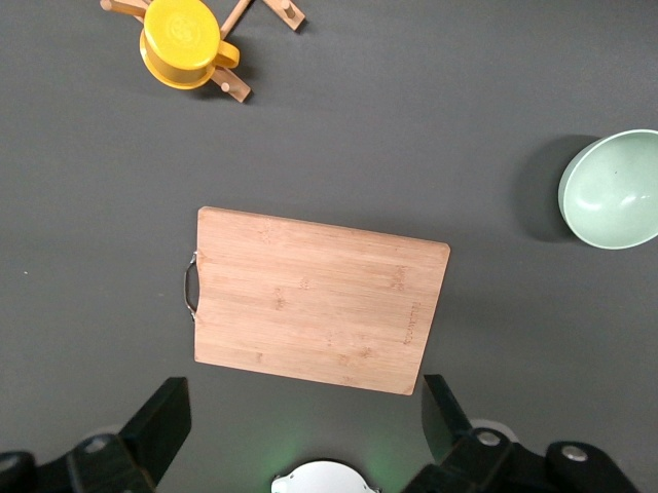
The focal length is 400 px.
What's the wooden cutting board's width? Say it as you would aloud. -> Three hundred twenty-two millimetres
